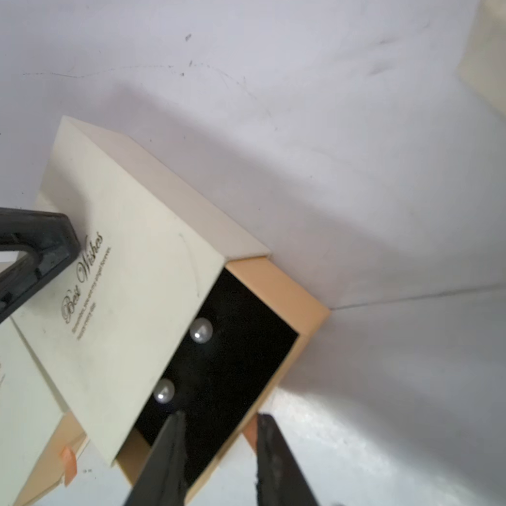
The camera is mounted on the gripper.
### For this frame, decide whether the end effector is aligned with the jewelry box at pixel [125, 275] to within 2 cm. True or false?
false

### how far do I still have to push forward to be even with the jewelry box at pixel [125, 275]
3.7 cm

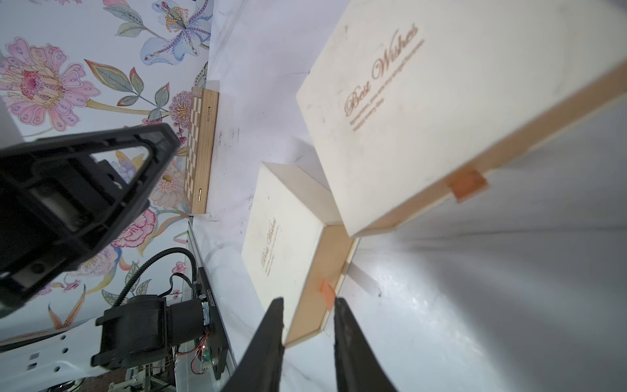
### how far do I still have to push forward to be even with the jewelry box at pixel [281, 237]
5.0 cm

